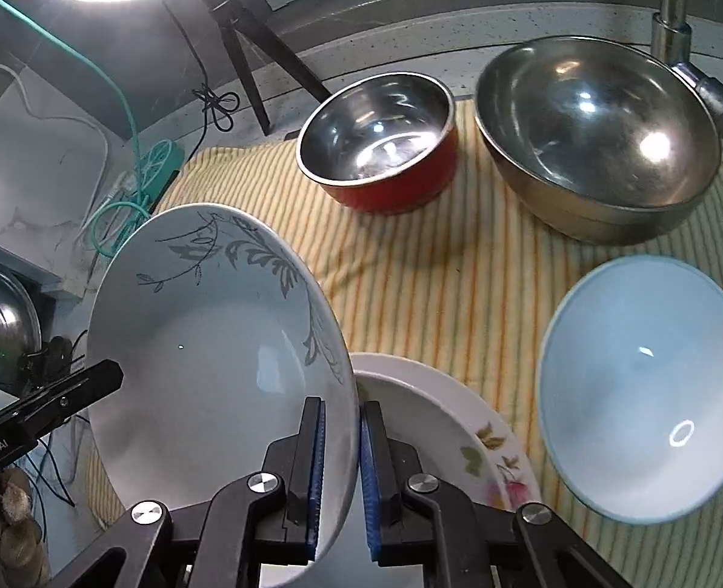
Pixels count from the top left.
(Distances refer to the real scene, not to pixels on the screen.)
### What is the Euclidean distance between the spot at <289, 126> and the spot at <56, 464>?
About 23.0 inches

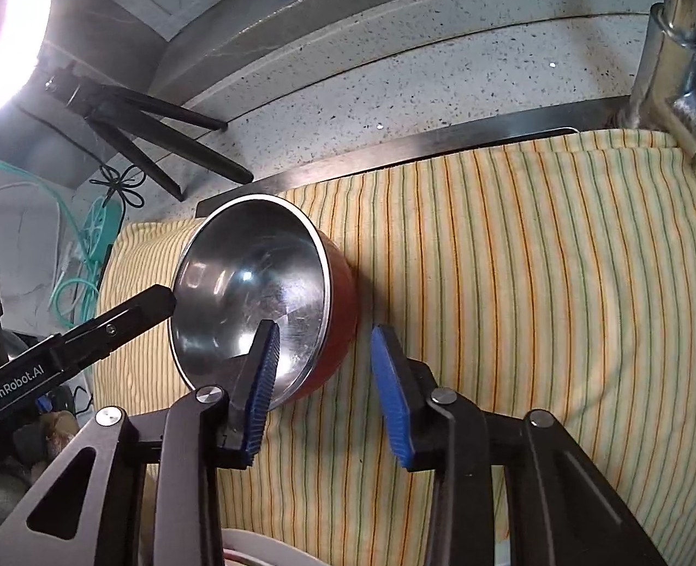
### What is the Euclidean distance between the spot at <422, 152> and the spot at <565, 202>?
About 4.2 inches

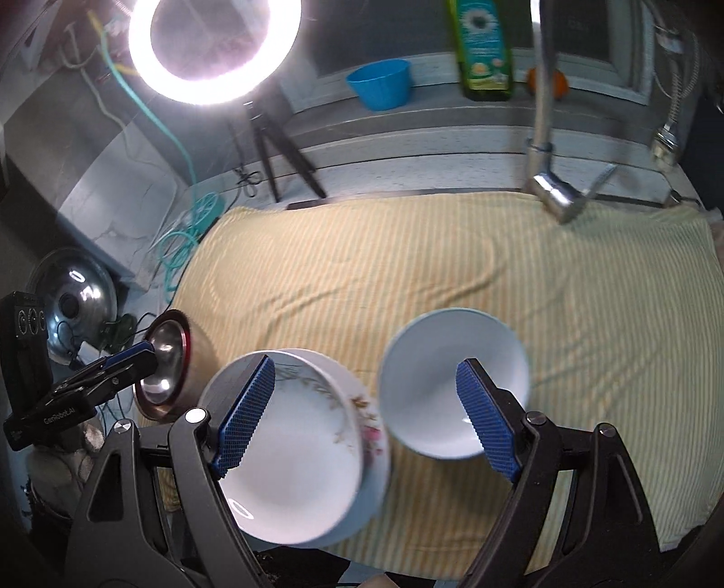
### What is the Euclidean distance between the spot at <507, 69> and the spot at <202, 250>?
About 23.0 inches

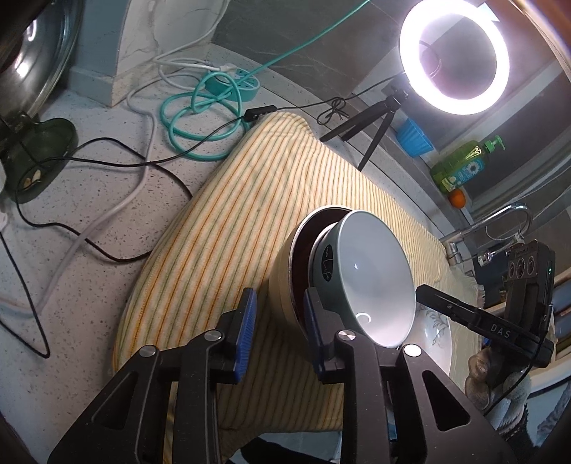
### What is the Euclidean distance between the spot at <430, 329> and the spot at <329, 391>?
About 7.8 inches

